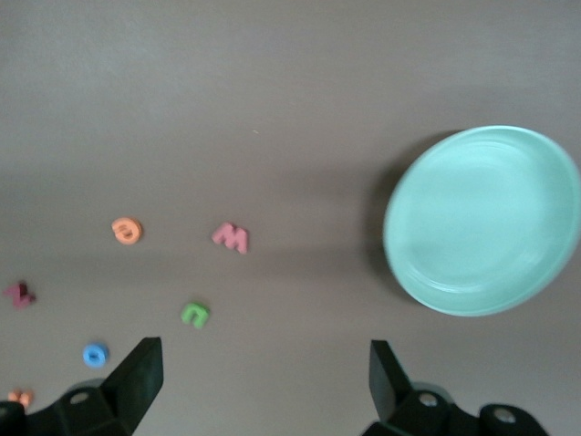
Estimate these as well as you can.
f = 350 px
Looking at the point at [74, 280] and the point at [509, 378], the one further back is the point at [509, 378].
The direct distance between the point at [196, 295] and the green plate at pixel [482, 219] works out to 319 millimeters.
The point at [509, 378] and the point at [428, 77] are 378 millimeters apart.
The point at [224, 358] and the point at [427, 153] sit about 317 millimeters from each other.
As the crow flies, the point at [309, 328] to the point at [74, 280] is 264 millimeters.
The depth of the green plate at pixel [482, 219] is 370 millimeters.
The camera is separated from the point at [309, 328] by 406 millimeters.
